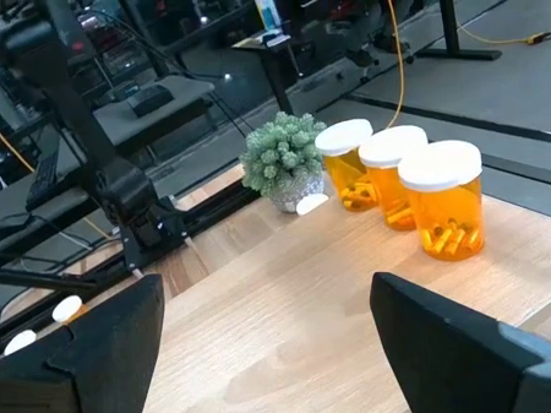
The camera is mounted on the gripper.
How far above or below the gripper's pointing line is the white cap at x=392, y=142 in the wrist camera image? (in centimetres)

0.9 up

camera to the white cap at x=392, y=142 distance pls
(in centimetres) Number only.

28.1

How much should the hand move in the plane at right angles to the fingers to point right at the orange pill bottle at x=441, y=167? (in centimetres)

11.0 right and 0.3 up

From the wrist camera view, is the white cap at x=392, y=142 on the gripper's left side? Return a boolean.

False

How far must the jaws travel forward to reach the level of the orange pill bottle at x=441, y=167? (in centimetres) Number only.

13.4

